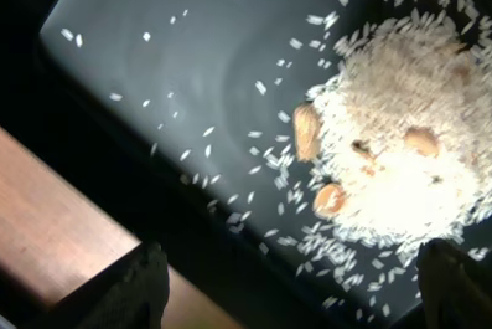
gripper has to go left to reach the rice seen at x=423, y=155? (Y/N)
N.

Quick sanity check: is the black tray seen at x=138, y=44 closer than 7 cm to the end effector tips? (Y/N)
N.

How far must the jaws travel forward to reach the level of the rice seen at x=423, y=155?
About 0.09 m, forward only.

